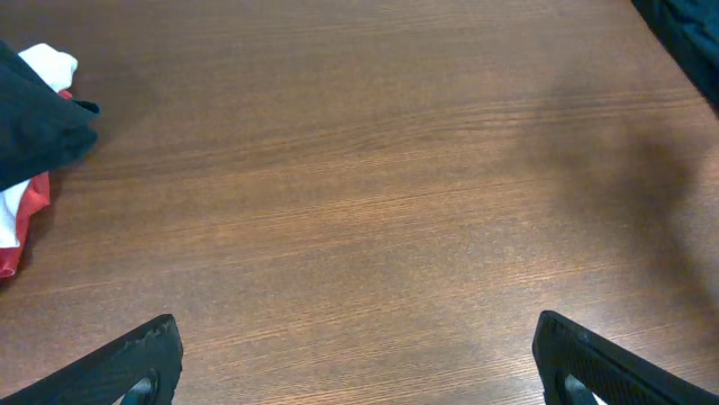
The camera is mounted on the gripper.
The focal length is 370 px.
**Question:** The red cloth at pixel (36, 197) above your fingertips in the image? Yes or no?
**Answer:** Yes

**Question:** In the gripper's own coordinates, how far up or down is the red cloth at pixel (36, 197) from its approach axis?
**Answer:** Down 2.9 in

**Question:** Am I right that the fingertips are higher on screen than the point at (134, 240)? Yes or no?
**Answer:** No

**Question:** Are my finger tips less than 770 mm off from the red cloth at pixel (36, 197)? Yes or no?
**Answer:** Yes

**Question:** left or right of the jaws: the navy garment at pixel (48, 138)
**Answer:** Left

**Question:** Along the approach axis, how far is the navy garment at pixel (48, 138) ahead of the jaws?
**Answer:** 9.5 in

